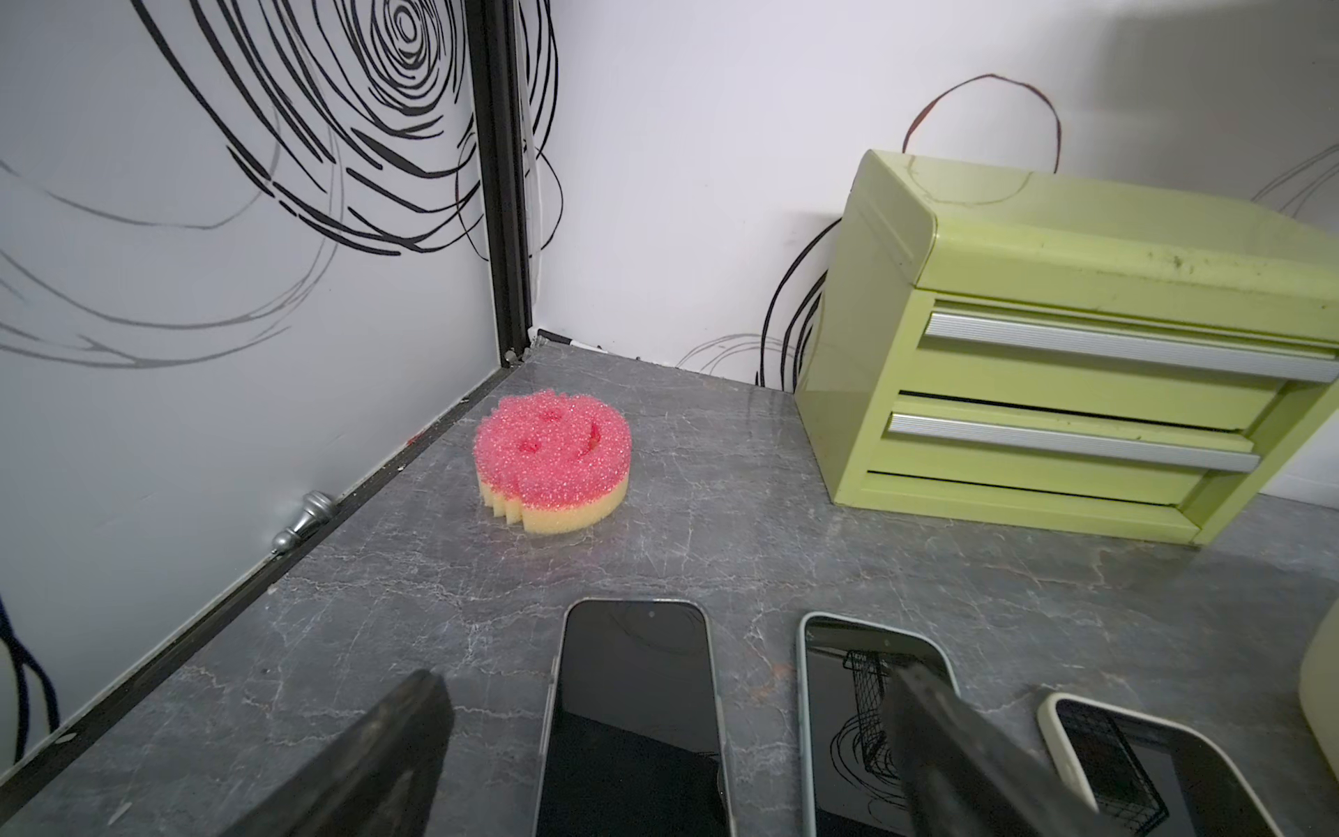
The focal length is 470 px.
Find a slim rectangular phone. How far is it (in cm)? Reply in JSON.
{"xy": [634, 742], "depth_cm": 19.4}
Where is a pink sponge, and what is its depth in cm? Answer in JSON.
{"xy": [551, 443], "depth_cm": 29.7}
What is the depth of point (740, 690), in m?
0.223
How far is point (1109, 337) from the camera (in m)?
0.263
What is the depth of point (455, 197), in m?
0.421
